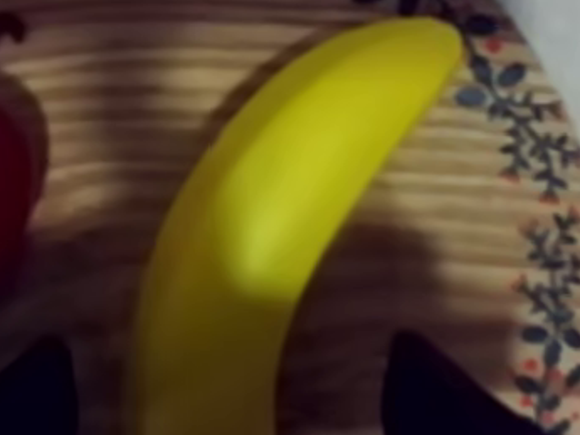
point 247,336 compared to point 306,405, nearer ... Point 247,336
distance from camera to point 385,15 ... 141mm
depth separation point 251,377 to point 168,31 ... 21mm
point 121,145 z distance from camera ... 144mm
